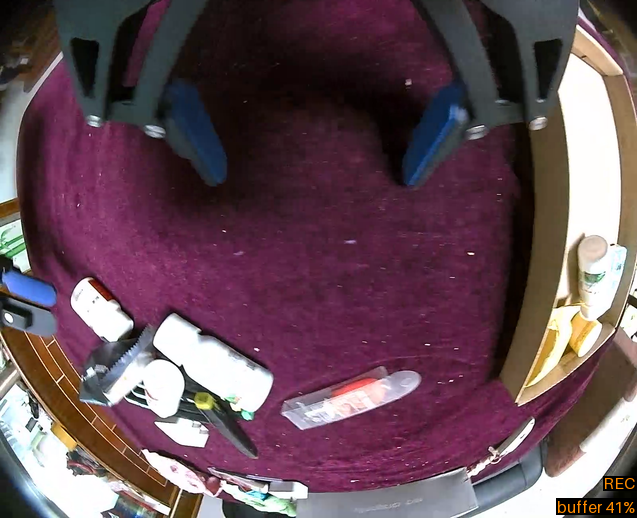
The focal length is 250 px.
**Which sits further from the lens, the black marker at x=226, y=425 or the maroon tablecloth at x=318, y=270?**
The black marker.

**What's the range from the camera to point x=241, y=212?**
12.7 centimetres.

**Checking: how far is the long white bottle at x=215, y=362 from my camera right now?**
13.5 centimetres.

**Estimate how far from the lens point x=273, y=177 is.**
12.0 centimetres.

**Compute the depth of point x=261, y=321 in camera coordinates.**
14.7 centimetres.

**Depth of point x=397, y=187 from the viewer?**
11.9 centimetres.

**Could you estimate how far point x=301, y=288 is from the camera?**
13.8 centimetres.

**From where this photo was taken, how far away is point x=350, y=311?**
14.2 centimetres.

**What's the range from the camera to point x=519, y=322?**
13.5 centimetres.

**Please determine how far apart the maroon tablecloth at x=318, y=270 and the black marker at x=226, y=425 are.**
15.8 centimetres.

